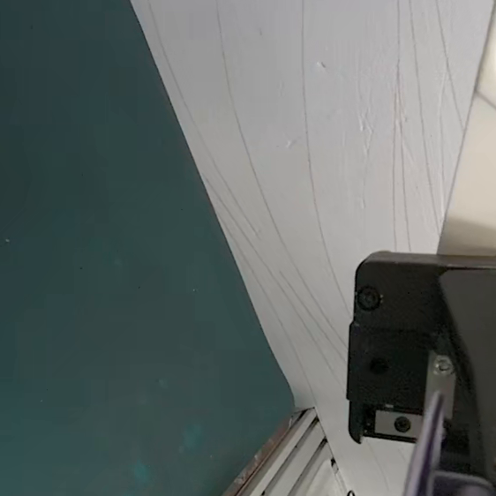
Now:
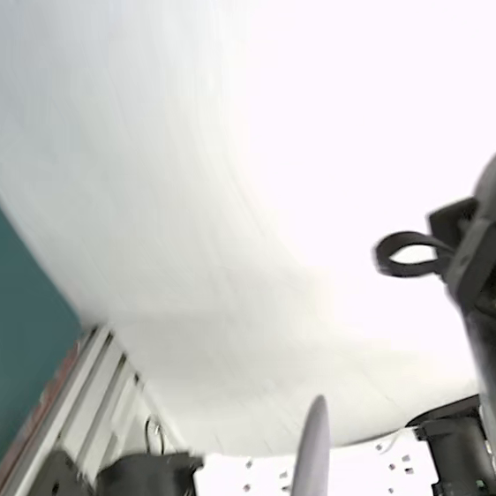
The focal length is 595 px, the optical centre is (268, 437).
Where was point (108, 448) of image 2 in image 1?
out of view
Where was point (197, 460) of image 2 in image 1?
out of view
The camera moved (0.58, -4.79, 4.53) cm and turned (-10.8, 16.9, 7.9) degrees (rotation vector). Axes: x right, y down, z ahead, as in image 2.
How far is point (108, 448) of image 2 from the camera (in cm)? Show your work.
Same point in image 1: out of view, so can't triangulate
Estimated depth ≈ 60.6 cm
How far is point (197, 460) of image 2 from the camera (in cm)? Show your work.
Same point in image 1: out of view, so can't triangulate
Estimated depth ≈ 43.9 cm
